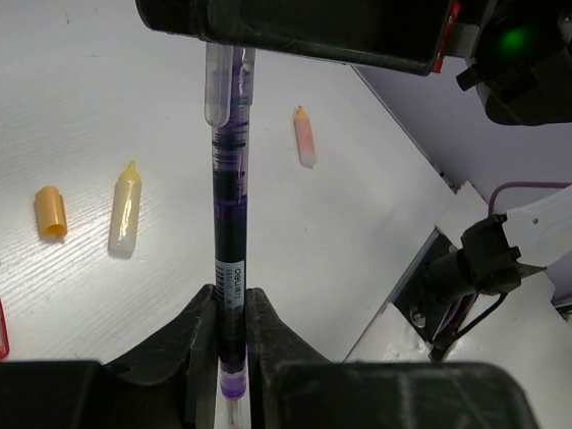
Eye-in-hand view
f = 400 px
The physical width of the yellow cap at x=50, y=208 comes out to two centimetres.
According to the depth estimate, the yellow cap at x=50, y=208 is thirty-four centimetres from the camera.
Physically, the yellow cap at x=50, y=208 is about four centimetres in length.
